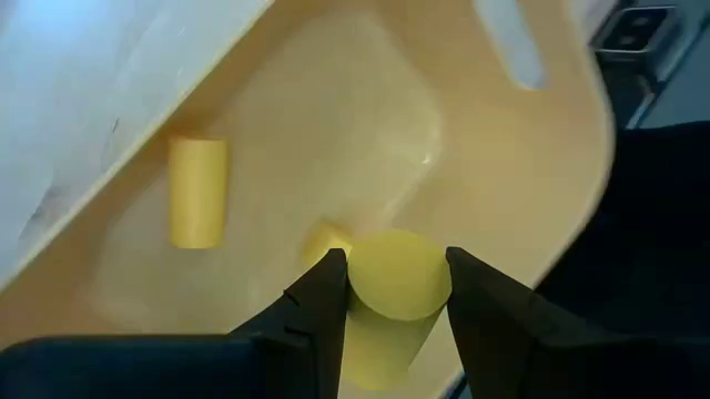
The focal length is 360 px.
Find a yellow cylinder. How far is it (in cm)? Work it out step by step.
Pixel: (198, 160)
Edge pixels: (170, 192), (226, 192)
Apparent size = 226 − 170 = 56 px
Physical size ≈ 2.9 cm
Distance from the camera = focal length × physical size / apparent size = 360 × 2.9 / 56 = 18.6 cm
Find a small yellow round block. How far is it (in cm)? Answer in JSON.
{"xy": [397, 266], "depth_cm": 9.5}
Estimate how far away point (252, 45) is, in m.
0.20
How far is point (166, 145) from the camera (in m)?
0.20
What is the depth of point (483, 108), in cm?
23.3
